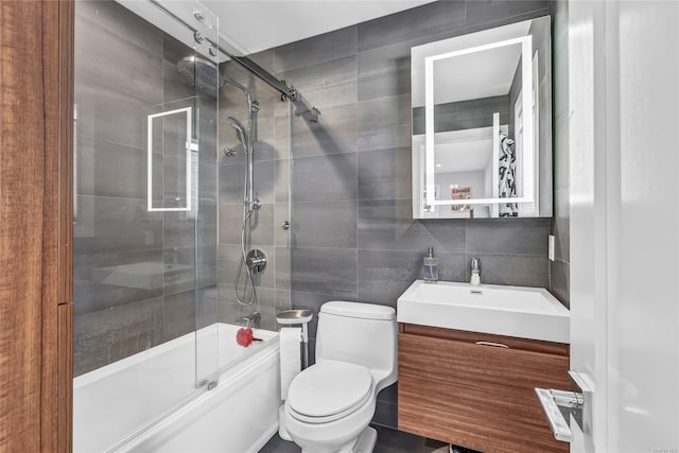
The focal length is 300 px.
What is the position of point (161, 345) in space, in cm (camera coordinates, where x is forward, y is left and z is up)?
(152, 89, -60)

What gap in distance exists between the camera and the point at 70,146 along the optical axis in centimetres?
37

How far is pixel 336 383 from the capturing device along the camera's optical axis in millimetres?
1401

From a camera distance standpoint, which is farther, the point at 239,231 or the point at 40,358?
the point at 239,231

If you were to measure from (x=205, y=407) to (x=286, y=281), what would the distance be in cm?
89

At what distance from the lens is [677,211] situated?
0.82ft

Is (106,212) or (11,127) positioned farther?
(106,212)

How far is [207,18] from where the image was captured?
1.39m

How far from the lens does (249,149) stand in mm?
2014

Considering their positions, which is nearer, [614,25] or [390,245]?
[614,25]

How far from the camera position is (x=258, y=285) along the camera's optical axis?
2.06m

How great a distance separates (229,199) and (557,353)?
6.06ft

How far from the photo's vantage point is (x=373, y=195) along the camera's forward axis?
1823 mm

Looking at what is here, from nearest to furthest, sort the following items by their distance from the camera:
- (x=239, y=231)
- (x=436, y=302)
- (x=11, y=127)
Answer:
(x=11, y=127)
(x=436, y=302)
(x=239, y=231)

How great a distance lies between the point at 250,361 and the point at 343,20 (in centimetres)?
204

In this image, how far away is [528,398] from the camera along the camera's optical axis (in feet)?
3.77

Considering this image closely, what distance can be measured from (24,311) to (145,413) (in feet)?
4.09

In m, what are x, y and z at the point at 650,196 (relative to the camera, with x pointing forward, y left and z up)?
(0.28, -0.29, 0.03)

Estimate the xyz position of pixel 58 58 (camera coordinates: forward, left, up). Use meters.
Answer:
(0.35, 0.32, 0.19)

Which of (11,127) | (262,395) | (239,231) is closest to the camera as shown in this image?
(11,127)

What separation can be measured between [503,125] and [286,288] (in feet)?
5.22

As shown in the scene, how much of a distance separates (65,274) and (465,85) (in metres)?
1.78

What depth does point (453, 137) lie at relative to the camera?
5.37 ft
